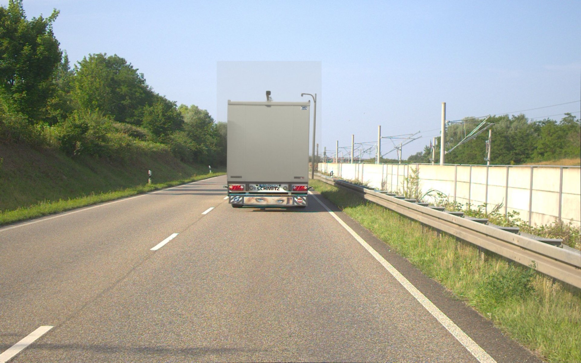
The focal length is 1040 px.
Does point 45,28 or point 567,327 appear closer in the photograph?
point 567,327

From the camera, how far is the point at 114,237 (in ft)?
64.3

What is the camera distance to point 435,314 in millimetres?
10297

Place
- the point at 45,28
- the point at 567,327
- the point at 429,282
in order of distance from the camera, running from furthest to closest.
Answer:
the point at 45,28 → the point at 429,282 → the point at 567,327

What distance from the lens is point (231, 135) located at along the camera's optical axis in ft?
97.1

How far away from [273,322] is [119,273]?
14.6 feet

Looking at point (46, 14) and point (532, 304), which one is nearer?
point (532, 304)

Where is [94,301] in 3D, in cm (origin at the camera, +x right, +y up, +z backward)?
(-205, -130, -1095)

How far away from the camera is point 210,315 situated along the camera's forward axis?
10.1 metres

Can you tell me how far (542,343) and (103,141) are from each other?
5159 cm

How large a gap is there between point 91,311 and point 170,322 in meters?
1.05

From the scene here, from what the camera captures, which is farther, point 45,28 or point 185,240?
point 45,28

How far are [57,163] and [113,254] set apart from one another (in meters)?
32.1

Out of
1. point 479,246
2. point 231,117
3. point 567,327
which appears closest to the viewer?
point 567,327

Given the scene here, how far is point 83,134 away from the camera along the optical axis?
56785 millimetres

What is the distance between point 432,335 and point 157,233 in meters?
12.2

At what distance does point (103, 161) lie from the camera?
5955 cm

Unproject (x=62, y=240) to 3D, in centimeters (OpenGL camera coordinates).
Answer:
(-406, -111, -1862)

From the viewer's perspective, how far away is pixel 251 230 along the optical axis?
21.9 metres

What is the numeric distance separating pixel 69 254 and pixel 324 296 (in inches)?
232

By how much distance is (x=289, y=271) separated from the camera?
554 inches

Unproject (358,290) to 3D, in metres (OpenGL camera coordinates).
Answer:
(0.81, -1.31, -12.08)

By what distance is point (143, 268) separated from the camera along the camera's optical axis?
14.2m
